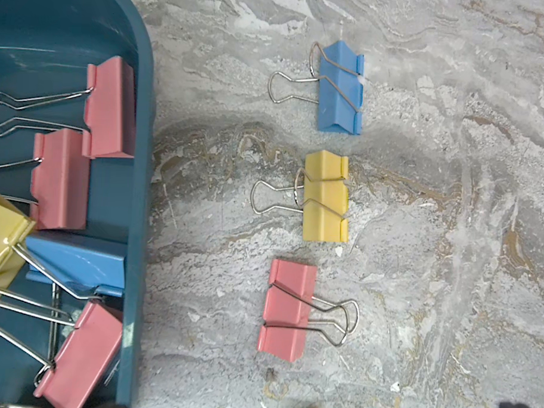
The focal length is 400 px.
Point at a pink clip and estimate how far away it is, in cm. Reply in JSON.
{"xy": [86, 354], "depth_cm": 20.8}
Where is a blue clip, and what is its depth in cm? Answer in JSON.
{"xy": [86, 262], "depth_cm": 21.5}
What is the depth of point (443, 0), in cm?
28.7
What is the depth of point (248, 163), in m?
0.254
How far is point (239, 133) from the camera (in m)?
0.255
